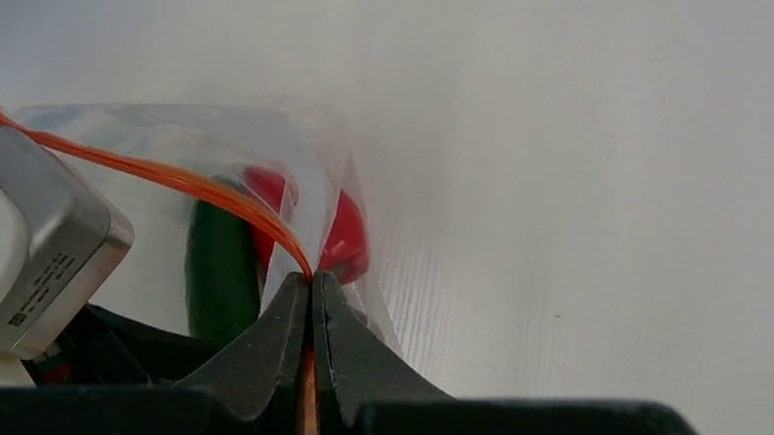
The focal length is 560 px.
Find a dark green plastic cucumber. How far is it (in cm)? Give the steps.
Pixel: (222, 273)
Opposite edges: (185, 274), (256, 270)
Span in the image = sqrt((256 - 185)**2 + (274 - 270)**2) = 71 px
Physical span ~ 4.4 cm
Depth = focal length * physical span / span in the image = 560 * 4.4 / 71 = 34.7 cm
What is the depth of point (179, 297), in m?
0.377
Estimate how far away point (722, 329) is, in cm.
41.1
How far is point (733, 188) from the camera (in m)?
0.423
